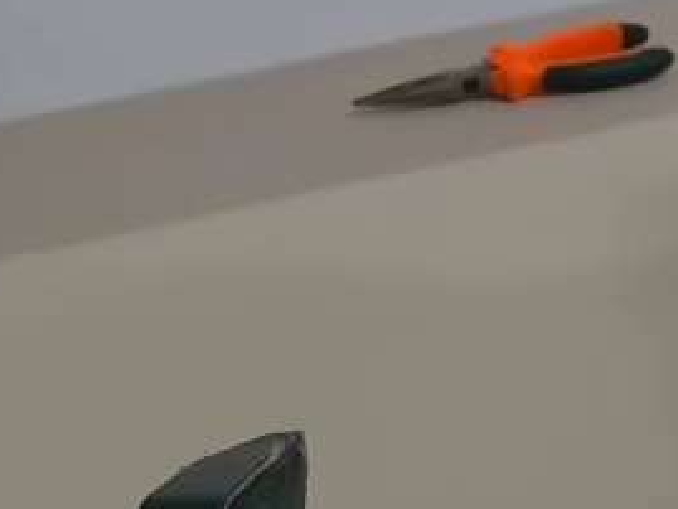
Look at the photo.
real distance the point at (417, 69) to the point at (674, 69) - 14 centimetres
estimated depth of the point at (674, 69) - 51 centimetres
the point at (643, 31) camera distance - 53 centimetres
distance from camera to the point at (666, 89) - 48 centimetres
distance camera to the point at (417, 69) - 57 centimetres
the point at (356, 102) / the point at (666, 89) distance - 16 centimetres
